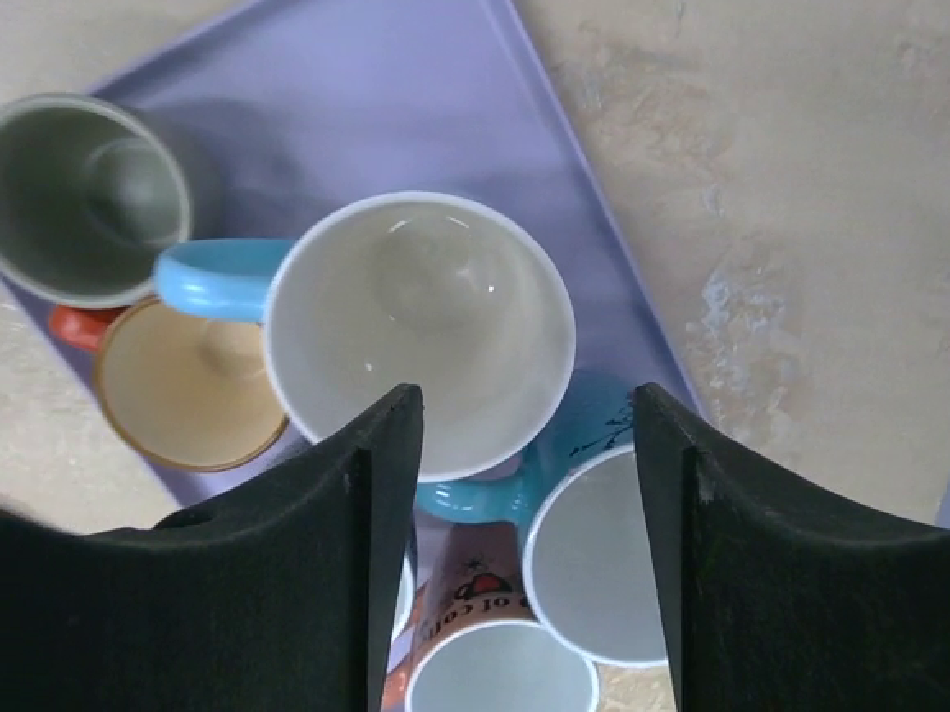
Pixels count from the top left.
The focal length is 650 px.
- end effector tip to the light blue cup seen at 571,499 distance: 6.1 cm
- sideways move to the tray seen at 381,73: left: 5.7 cm
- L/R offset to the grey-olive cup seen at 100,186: left: 16.0 cm
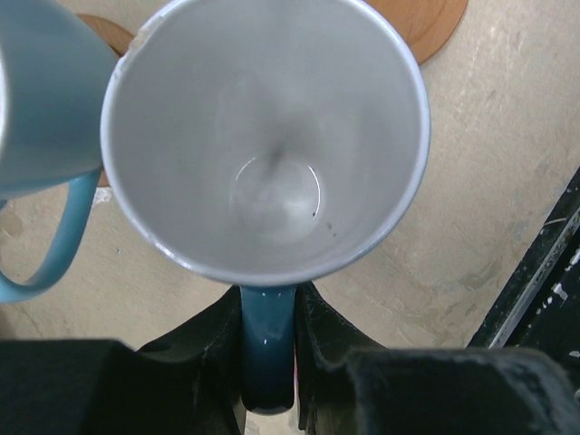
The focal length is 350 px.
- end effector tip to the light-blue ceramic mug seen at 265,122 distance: 6.6 cm
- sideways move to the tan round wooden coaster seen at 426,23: right: 7.5 cm
